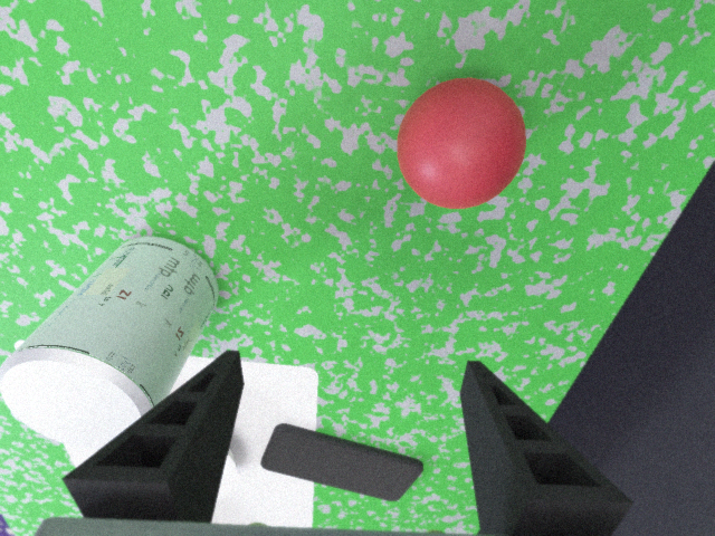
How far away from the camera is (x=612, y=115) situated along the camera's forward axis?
0.737 ft

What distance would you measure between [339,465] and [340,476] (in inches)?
0.73

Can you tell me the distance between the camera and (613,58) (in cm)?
21.0

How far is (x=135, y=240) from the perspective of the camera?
10.74 inches

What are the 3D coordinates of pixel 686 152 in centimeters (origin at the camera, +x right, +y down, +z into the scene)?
(18.0, -6.3, 23.3)

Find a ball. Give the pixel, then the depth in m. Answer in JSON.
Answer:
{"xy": [461, 143], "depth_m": 0.178}

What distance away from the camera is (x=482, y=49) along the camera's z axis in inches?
8.30

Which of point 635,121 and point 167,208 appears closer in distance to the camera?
point 635,121

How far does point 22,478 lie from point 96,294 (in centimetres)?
38.7

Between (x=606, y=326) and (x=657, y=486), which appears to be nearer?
(x=606, y=326)

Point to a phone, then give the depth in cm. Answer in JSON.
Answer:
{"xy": [340, 462], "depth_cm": 39.8}

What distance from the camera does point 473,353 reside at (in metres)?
0.324

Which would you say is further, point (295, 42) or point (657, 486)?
point (657, 486)

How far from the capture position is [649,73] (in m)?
0.213

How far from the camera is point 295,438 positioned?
380mm

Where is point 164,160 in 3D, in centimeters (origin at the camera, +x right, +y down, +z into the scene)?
(-11.3, -6.3, 25.1)

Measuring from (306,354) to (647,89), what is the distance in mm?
272

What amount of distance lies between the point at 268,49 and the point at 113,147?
0.362 feet

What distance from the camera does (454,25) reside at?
206 mm

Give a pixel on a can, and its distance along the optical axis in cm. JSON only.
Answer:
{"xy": [112, 344], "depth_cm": 20.3}
